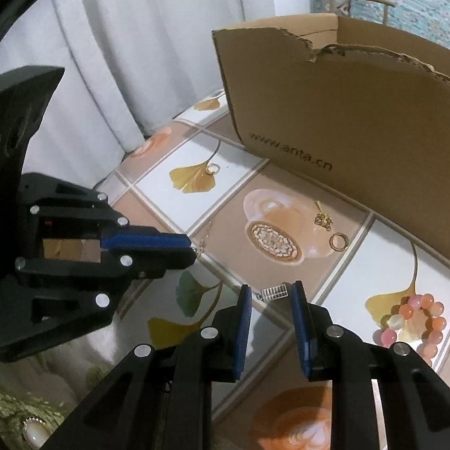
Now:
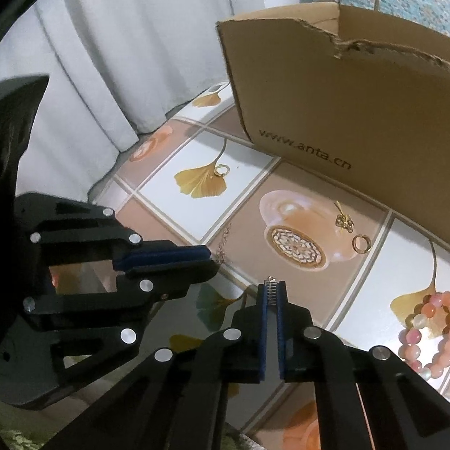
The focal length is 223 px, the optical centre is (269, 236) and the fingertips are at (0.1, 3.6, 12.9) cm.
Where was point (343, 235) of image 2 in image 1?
[321, 233]
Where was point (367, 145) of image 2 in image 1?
[345, 146]
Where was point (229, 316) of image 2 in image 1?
[206, 305]
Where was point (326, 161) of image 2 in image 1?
[309, 162]
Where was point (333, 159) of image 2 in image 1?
[315, 161]
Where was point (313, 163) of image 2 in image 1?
[297, 165]
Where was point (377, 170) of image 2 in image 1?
[356, 170]
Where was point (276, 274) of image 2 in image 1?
[252, 266]
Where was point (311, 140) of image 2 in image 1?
[295, 142]
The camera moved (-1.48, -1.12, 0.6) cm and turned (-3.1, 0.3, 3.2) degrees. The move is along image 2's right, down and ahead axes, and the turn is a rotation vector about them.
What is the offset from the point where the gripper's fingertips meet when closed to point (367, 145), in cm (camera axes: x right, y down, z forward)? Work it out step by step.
Same point in image 1: (345, 146)
Lens distortion: too large to triangulate
Depth by eye ≈ 11.2 cm
Right of the camera ≈ 5.7 cm
Down from the camera ≈ -5.3 cm
From the fingertips = (right, down, depth) − fingertips = (5.7, -5.3, 11.2) − (0.1, 3.6, 12.9) = (5.6, -8.9, -1.7) cm
Between the fingers? no
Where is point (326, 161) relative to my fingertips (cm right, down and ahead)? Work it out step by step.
Same point in image 1: (309, 162)
Lens distortion: too large to triangulate
Depth by eye ≈ 14.7 cm
Right of the camera ≈ 4.0 cm
Down from the camera ≈ -5.3 cm
From the fingertips = (right, down, depth) − fingertips = (4.0, -5.3, 14.7) − (0.1, 3.6, 12.9) = (3.9, -8.9, 1.8) cm
Between the fingers? no
